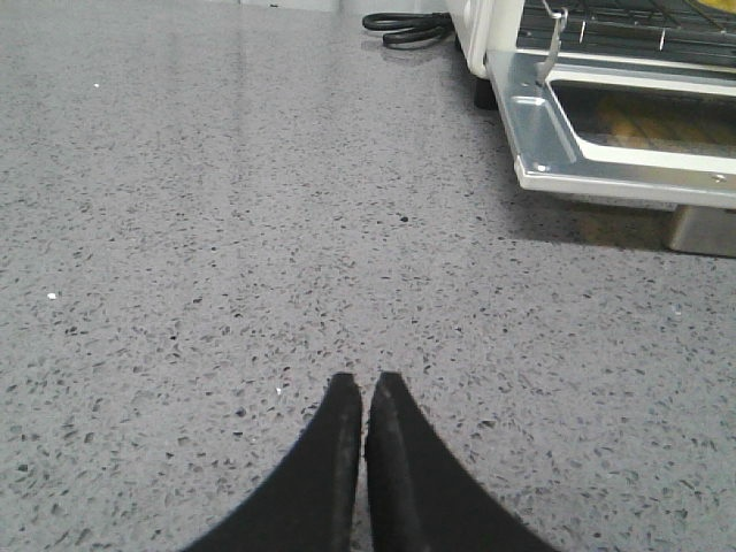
Prompt: Does the camera see point (x=116, y=344) at a greater distance than point (x=399, y=113)?
Response: No

Prompt: depth from camera for point (x=452, y=487)
Response: 0.074 m

Prompt: Can you tell how far point (x=668, y=354) is from the camera?
Response: 0.206 m

Prompt: Which sits closer to the camera, point (x=246, y=315) or point (x=398, y=193), in this frame?
Response: Point (x=246, y=315)

Prompt: For this image, determine the depth of point (x=472, y=401).
Response: 0.181 m

Prompt: So how far is point (x=246, y=315) from point (x=452, y=487)?
Response: 0.144 m

